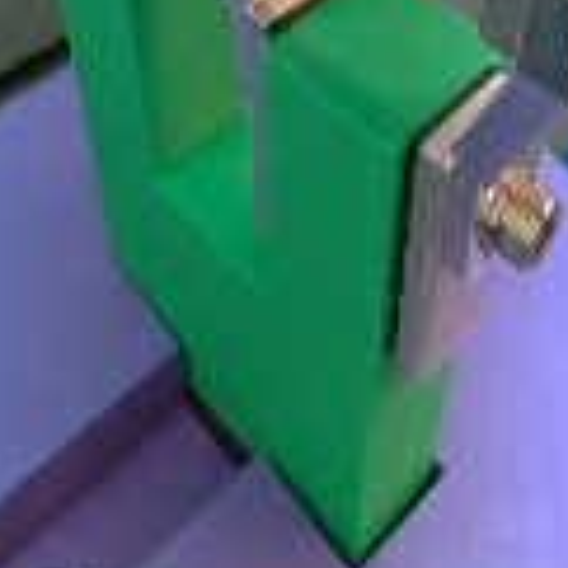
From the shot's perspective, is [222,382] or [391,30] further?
[222,382]

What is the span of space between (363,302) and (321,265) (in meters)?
0.011

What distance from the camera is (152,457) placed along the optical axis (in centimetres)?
21.2

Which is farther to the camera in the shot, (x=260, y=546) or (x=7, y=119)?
(x=7, y=119)

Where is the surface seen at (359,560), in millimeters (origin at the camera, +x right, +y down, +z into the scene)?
(19, 52, 179)

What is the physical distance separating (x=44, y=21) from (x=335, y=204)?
253 millimetres

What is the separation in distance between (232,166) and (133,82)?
29 millimetres

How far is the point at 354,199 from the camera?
0.421 feet

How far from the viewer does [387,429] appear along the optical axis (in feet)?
0.525

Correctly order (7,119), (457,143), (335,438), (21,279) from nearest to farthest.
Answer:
(457,143) → (335,438) → (21,279) → (7,119)

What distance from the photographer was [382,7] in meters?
0.138

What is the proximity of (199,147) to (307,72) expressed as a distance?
0.227 ft

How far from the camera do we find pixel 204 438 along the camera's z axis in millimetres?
216

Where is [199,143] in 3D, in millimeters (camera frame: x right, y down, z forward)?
(-21, -26, 192)

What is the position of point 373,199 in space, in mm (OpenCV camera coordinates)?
(15, -10, 125)

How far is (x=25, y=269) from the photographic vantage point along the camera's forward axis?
217 millimetres

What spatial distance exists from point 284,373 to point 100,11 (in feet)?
0.239

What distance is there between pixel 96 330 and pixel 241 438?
1.83 inches

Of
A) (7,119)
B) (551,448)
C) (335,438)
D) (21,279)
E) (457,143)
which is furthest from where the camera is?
(7,119)

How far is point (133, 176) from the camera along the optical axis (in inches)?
7.61

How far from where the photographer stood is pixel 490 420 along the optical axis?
196mm

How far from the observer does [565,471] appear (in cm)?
18.8

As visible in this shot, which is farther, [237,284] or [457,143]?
[237,284]
